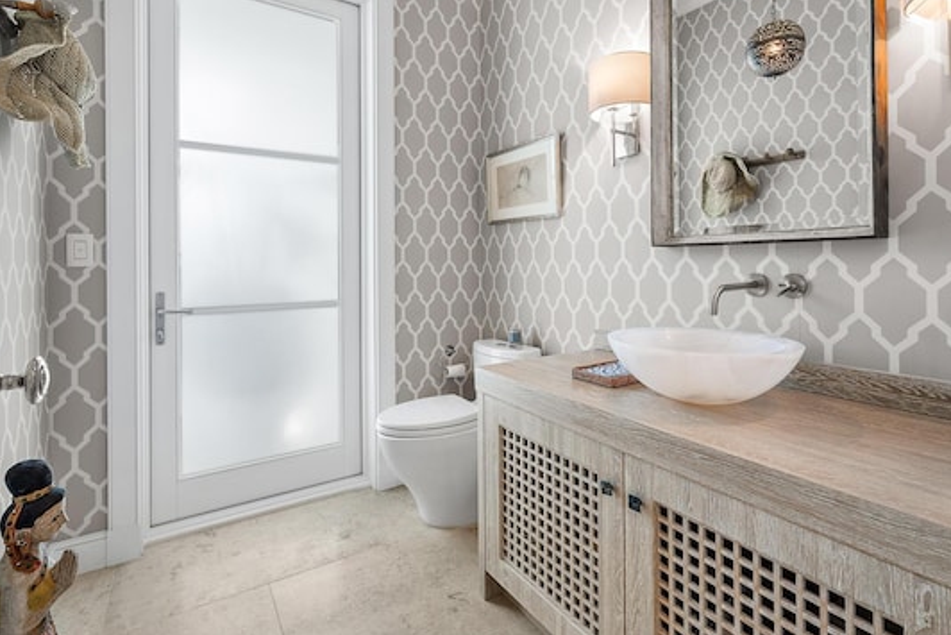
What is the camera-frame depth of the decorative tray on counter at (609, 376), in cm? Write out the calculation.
Opposite edges: (572, 370), (638, 383)
Physical span across the view ~ 18.4 cm
Apparent span = sqrt((638 - 572)**2 + (383 - 370)**2) = 67 px
Focal length ~ 510 px
Depth = focal length * physical span / apparent span = 510 * 18.4 / 67 = 140.1 cm
